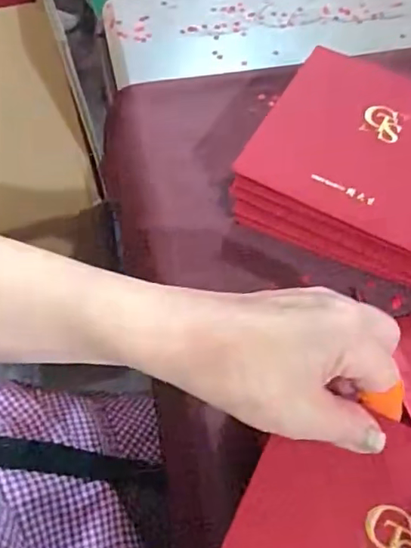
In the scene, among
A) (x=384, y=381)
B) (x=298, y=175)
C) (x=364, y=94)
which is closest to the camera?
(x=384, y=381)

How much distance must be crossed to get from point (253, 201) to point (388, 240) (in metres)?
0.09

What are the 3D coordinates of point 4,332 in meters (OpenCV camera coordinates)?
(-0.099, 0.029, 0.270)

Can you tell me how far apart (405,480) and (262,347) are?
0.10m

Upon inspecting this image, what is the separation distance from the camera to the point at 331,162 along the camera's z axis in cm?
35.4

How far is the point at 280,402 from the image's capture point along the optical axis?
0.762ft

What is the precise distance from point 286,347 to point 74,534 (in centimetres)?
31.9

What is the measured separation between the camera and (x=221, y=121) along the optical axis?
42.1 centimetres

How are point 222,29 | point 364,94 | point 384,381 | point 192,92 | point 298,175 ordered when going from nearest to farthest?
point 384,381 → point 298,175 → point 364,94 → point 192,92 → point 222,29

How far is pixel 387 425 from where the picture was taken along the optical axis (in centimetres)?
27.1

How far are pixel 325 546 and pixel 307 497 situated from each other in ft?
0.08

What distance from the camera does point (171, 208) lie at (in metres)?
0.38

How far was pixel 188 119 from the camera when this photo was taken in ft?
1.37

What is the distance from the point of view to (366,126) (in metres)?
0.37

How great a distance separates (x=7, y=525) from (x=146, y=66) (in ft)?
1.24

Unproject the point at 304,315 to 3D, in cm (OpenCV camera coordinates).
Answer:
(4.3, 1.8, 23.7)

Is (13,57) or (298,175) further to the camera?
(13,57)

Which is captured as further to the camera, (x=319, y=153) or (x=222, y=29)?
(x=222, y=29)

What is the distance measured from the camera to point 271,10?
1.623 ft

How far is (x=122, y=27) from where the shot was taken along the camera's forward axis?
0.47 m

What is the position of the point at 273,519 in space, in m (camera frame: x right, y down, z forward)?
(0.034, 0.121, 0.271)

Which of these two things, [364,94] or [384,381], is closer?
[384,381]

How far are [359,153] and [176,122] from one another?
139mm
